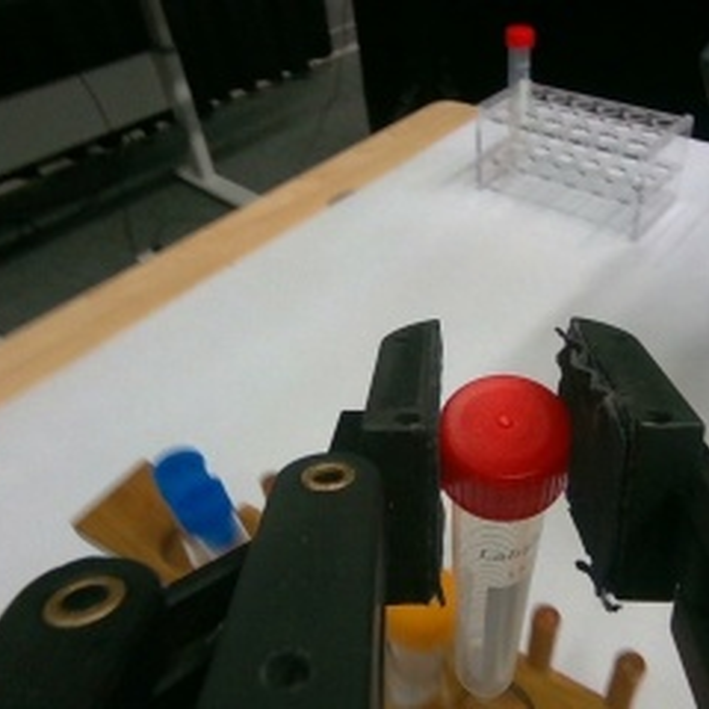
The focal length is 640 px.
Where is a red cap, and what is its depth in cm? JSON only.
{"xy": [506, 418], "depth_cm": 9.4}
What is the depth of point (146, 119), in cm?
215.0
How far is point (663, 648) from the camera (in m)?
0.275
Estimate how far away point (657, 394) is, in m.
0.080
